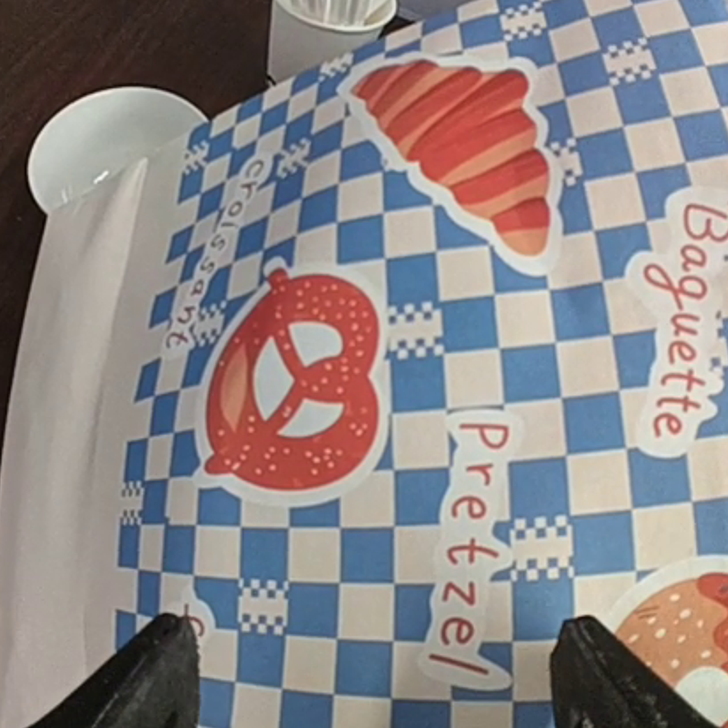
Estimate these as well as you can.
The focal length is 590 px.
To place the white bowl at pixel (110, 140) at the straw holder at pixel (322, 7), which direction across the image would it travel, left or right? Right.
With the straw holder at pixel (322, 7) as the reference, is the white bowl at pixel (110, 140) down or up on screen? Down.
